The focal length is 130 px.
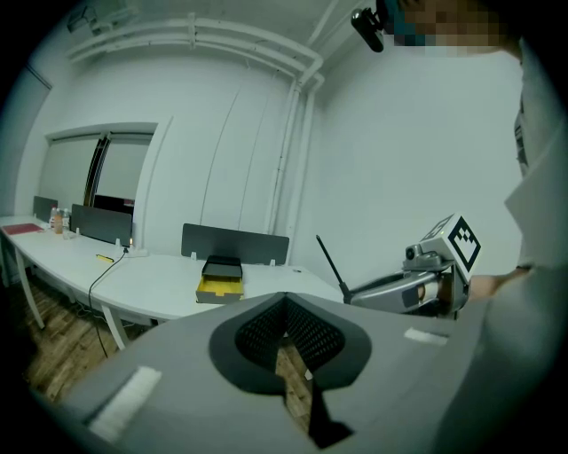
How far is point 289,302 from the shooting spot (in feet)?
0.316

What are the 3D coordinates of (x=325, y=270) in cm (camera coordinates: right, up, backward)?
(32.7, -36.1, -101.7)

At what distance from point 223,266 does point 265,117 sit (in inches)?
53.34

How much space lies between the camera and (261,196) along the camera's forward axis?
3.716 feet

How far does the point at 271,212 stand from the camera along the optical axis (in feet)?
3.541

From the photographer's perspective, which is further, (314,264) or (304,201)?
(304,201)

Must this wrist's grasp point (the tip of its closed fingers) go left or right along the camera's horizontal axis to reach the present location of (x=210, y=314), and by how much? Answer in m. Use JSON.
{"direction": "left", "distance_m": 0.050}

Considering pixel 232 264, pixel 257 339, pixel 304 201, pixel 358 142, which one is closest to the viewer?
pixel 257 339

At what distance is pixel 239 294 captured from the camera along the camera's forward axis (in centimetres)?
49.9

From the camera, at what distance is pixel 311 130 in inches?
50.28

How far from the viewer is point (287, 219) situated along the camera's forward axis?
119.6 centimetres

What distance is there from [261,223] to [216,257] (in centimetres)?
48.3

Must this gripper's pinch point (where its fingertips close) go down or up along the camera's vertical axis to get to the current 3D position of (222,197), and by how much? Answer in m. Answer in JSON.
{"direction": "up", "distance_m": 0.284}

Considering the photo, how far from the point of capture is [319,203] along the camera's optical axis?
4.033 ft

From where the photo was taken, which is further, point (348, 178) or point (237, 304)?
point (348, 178)

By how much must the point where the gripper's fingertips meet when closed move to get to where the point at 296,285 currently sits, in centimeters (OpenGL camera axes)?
(7.2, -32.5, -70.1)

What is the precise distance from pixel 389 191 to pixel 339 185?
0.431m

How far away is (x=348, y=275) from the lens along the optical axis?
2.710 feet

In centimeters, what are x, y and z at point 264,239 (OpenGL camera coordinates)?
(-15.2, -10.9, -103.4)

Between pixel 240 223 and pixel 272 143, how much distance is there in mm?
800

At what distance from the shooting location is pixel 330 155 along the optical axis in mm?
1200

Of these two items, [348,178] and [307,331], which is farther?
[348,178]

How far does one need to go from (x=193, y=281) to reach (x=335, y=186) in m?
1.208

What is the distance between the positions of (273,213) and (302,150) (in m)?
0.692

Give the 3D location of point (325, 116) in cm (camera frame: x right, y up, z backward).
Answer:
(51.1, 137.1, -136.0)

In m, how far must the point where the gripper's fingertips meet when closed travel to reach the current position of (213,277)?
0.702

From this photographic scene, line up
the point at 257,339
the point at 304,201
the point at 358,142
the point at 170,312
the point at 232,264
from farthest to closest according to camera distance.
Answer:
1. the point at 304,201
2. the point at 358,142
3. the point at 232,264
4. the point at 170,312
5. the point at 257,339
